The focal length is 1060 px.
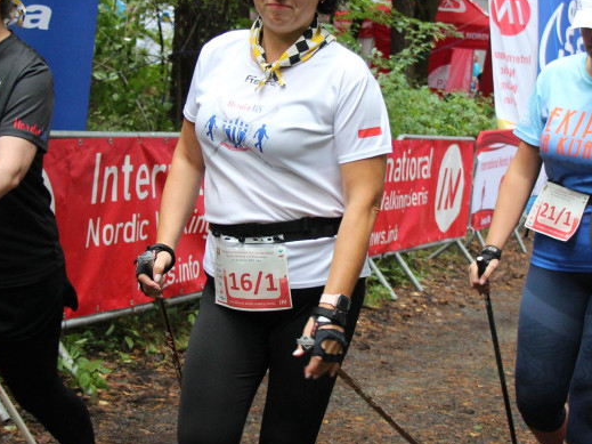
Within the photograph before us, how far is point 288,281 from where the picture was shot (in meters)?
3.00

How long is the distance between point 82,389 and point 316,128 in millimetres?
3273

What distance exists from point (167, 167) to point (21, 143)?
338 centimetres

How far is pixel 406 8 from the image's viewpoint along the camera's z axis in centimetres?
1700

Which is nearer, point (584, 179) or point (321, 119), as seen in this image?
point (321, 119)

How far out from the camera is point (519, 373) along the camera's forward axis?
421 cm

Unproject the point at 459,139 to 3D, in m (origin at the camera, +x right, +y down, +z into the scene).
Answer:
(1.66, -0.84, 10.80)

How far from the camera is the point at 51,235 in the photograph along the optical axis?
3.64m

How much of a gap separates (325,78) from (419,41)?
46.2 ft

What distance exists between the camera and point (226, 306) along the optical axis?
3.07 m

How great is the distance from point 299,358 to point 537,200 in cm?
160

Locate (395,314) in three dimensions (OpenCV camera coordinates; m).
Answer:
(0.83, 0.77, 8.96)

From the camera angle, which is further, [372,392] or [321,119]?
[372,392]

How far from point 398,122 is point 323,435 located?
6.57 m

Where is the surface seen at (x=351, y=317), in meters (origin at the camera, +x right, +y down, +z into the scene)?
(0.16, 0.28, 3.10)

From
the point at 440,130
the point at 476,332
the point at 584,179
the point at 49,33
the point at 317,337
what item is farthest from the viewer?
the point at 440,130

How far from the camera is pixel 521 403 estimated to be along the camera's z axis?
426 cm

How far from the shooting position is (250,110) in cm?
301

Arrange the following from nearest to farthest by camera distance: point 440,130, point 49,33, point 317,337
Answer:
1. point 317,337
2. point 49,33
3. point 440,130

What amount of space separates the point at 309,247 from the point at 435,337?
18.0ft

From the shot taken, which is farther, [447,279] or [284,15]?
[447,279]

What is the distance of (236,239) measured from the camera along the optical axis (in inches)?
121

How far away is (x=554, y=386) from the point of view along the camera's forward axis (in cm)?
413
